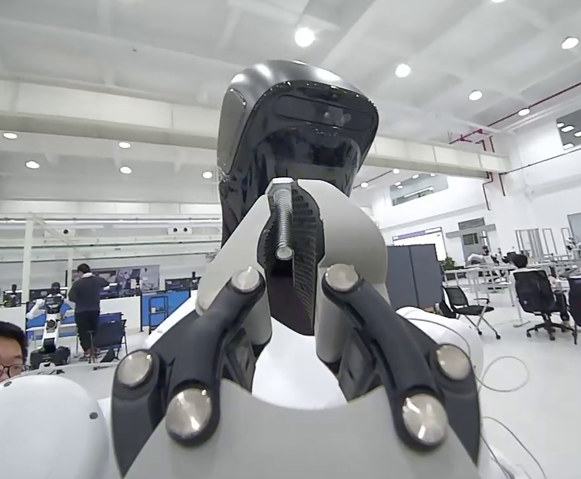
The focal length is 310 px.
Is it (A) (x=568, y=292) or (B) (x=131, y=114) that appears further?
(B) (x=131, y=114)

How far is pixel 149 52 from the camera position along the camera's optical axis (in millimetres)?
3943

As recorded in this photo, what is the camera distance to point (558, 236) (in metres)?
5.465

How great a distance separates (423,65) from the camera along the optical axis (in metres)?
4.536

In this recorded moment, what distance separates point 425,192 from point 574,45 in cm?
372.6

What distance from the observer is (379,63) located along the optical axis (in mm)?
4454

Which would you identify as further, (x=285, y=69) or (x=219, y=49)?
(x=219, y=49)

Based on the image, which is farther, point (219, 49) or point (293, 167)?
point (219, 49)

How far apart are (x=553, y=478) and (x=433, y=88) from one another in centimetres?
539.7

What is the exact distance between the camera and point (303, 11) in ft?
11.788

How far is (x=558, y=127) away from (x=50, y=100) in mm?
9192

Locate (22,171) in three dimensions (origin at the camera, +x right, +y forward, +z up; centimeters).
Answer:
(-485.8, 560.4, 121.9)

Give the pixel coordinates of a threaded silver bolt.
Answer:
(282,223)

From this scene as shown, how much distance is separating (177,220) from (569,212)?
7981mm

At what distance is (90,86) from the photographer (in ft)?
14.177

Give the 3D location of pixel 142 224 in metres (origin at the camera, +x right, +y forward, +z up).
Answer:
(-2.995, 6.325, 0.298)

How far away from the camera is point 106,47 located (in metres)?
3.797

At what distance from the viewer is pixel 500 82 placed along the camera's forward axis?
498.1 cm
